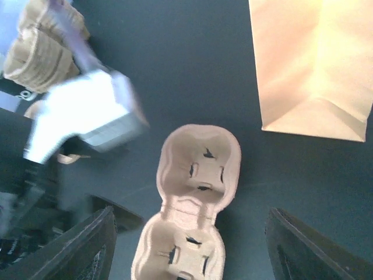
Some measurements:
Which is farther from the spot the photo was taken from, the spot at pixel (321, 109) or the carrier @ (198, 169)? The carrier @ (198, 169) is deeper.
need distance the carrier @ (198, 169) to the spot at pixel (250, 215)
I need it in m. Close to 0.089 m.
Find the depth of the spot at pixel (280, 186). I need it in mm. Roughly 268 mm from the viewpoint.
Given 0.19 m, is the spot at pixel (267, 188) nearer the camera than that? No
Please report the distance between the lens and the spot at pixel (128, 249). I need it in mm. About 325 mm from the camera.
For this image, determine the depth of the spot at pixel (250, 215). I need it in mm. Around 271 mm.
